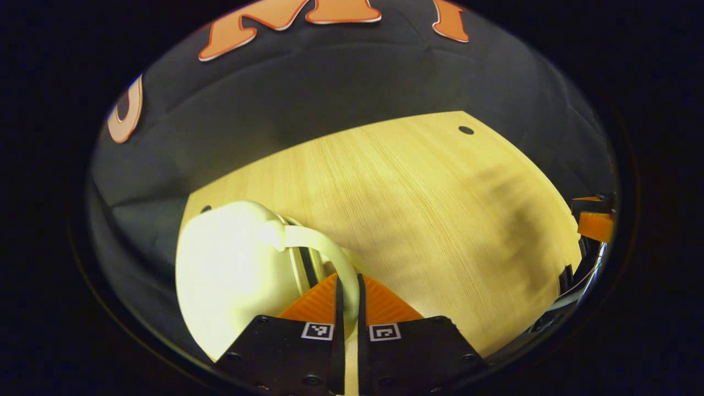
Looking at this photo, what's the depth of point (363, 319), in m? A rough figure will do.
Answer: It's about 0.08 m away.
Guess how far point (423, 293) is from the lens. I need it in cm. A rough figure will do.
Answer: Somewhere near 23 cm.
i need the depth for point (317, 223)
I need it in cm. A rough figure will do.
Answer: That's 34 cm.
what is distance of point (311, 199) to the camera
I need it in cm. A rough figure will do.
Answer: Looks like 37 cm.
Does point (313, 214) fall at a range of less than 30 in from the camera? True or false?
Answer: true
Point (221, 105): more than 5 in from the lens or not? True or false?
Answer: true
